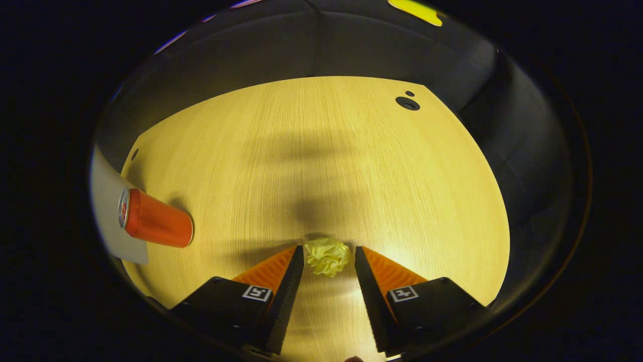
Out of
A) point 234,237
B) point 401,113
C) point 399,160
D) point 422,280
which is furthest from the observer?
point 401,113

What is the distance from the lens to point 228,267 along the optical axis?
5.87 inches

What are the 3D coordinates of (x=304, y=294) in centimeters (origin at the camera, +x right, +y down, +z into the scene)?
(-2.1, 13.6, 13.6)

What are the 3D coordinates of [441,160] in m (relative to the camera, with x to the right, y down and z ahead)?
(0.196, -0.048, 0.211)

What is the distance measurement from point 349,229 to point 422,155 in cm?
17.4

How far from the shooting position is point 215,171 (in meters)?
0.212

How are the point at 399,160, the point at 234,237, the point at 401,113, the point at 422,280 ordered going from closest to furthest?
the point at 422,280 < the point at 234,237 < the point at 399,160 < the point at 401,113

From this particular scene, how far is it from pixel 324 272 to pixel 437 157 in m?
0.253

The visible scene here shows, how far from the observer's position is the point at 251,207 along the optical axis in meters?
0.186

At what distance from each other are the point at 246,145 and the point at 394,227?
0.254m

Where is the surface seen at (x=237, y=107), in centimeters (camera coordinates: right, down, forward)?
(-20.1, -20.6, 29.0)

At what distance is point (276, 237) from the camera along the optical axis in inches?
6.66

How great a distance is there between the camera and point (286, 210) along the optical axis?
0.184 meters

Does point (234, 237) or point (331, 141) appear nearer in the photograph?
point (234, 237)

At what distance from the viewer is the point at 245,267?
0.150m

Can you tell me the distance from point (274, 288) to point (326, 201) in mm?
128

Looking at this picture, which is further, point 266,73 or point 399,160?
point 266,73

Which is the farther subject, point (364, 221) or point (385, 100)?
point (385, 100)

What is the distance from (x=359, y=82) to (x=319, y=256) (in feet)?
1.416

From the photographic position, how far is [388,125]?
24.4 cm

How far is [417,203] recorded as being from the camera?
0.598 ft

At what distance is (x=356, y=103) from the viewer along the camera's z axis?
0.275 metres

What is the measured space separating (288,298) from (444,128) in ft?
1.281
